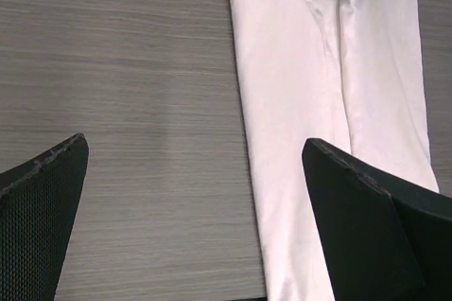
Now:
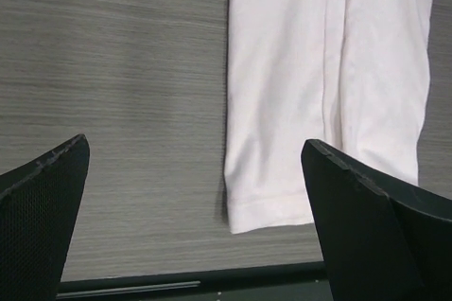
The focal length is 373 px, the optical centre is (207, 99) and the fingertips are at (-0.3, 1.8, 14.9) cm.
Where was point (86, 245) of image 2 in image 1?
[103, 278]
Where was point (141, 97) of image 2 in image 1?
[150, 139]
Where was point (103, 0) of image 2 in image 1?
[116, 57]
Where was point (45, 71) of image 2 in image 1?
[68, 119]
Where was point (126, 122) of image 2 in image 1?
[138, 162]
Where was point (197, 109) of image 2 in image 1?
[202, 147]
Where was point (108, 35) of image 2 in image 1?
[121, 86]
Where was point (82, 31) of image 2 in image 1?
[99, 84]
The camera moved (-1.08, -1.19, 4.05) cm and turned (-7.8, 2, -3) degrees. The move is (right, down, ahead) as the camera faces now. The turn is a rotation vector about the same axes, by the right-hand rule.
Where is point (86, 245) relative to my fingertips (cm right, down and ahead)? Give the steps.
Match in image 1: (103, 278)
Lens distortion: small
With the camera's turn undone = (103, 278) rotated by (7.8, -2, 3) degrees = (87, 215)
Disparity in y = 215 - 245 = -30 px
Pixels from centre = 215 - 99 = 116 px
Depth = (focal length * move down - pixels from centre * move ahead) / disparity = (373 * (-1.19) - 116 * 4.05) / (-30) = (-443.87 - 469.8) / (-30) = -913.67 / (-30) = 30.5 cm
Right of the camera ~ -10.0 cm
Down from the camera ~ 12.1 cm
Offset = (right, down, depth) - fingertips = (-10.0, 12.1, 30.5) - (-0.3, 1.8, 14.9) = (-9.7, 10.3, 15.6) cm
Would the fingertips close on that exact spot? no
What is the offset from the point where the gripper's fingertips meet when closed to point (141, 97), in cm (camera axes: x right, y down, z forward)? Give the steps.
Match in image 1: (150, 139)
Lens distortion: small
With the camera's turn undone = (150, 139) rotated by (7.8, -2, 3) degrees = (136, 85)
Disparity in y = 85 - 97 = -12 px
Pixels from centre = 85 - 99 = -14 px
Depth = (focal length * move down - pixels from centre * move ahead) / disparity = (373 * (-1.19) - (-14) * 4.05) / (-12) = (-443.87 - (-56.7)) / (-12) = -387.17 / (-12) = 32.3 cm
Right of the camera = (x - centre x) * depth / focal length = (141 - 207) * 32.3 / 373 = -5.7 cm
Down from the camera = (y - centre y) * depth / focal length = (97 - 99) * 32.3 / 373 = -0.2 cm
Offset = (right, down, depth) - fingertips = (-5.7, -0.2, 32.3) - (-0.3, 1.8, 14.9) = (-5.4, -2.0, 17.4) cm
Would the fingertips close on that exact spot? no
